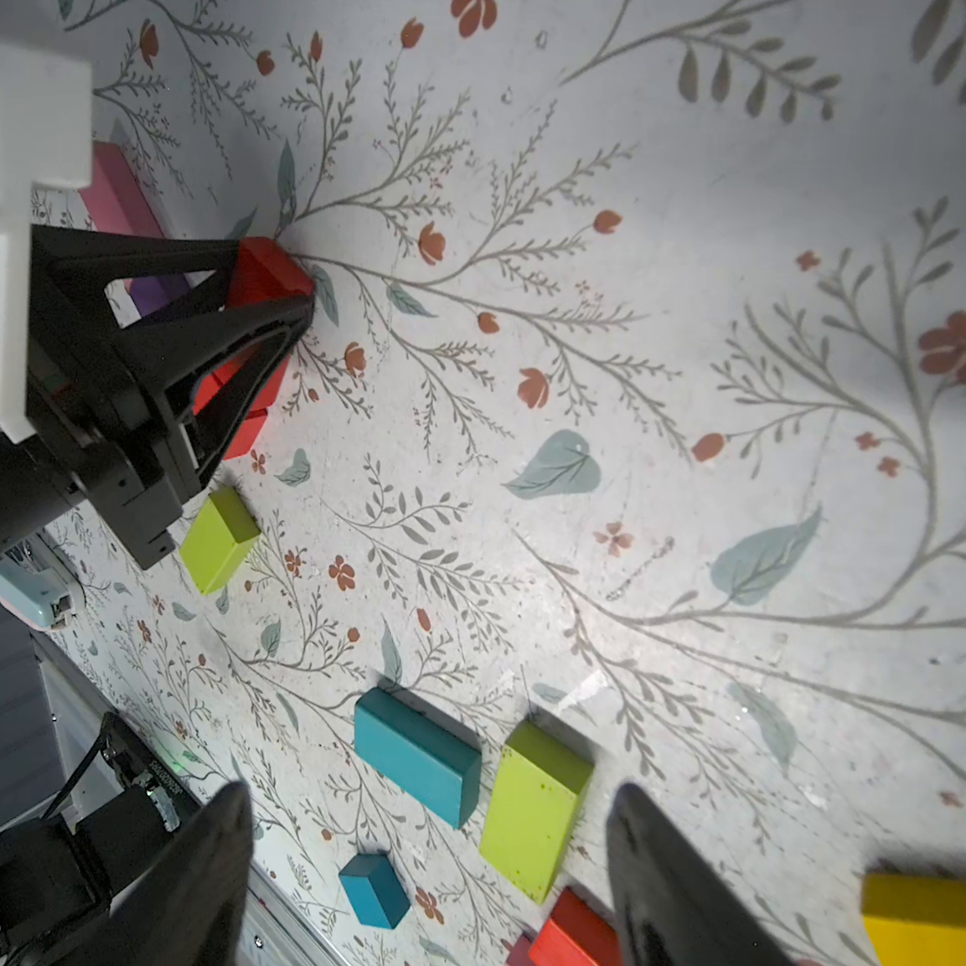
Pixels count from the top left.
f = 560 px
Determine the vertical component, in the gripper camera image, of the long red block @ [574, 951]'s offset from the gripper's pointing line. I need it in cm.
down 14.8 cm

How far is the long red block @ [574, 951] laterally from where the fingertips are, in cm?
right 5.1 cm

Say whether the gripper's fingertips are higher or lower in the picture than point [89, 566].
lower

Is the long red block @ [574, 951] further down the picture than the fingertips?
yes

